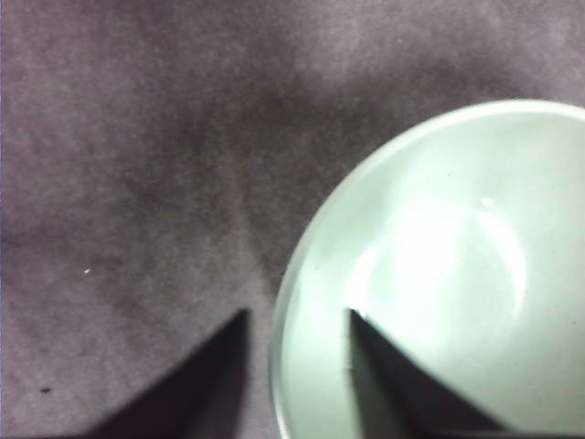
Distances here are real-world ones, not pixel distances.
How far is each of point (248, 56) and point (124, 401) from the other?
0.139 m

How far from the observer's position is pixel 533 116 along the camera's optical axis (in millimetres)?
112

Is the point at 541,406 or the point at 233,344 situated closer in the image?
the point at 233,344

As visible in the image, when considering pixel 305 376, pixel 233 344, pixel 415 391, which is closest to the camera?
pixel 415 391

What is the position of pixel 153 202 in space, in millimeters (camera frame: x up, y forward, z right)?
(7, 155, -54)

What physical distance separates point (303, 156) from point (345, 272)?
47 mm

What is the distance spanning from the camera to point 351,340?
0.104 metres

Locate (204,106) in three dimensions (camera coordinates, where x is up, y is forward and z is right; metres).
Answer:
(0.042, 0.154, -0.035)

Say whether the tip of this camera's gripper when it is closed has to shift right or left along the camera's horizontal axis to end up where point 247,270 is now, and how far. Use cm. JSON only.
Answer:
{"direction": "left", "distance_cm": 2.1}

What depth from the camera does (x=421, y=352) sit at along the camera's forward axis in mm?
163

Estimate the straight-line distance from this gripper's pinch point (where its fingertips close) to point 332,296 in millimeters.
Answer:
31

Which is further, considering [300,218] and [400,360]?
[300,218]

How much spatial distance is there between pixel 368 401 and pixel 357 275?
67 mm

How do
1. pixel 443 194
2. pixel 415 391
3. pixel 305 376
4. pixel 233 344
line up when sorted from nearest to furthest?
pixel 415 391 < pixel 233 344 < pixel 305 376 < pixel 443 194

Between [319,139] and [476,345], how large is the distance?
3.99 inches

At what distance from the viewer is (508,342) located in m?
0.161

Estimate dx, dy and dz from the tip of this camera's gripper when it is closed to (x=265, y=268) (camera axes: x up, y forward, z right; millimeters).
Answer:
(11, 38, -14)

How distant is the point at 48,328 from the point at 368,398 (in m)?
0.124

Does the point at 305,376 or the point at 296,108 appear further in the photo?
the point at 296,108

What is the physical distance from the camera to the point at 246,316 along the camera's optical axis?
0.114 metres

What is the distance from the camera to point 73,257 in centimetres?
15.3

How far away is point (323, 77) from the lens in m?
0.158

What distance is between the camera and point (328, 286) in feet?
0.489

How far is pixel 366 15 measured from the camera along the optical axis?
0.158 meters

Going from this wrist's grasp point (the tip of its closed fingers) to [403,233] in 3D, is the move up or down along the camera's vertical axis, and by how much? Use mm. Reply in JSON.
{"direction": "up", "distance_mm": 24}

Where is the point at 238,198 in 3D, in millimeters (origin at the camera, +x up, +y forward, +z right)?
(8, 158, -23)
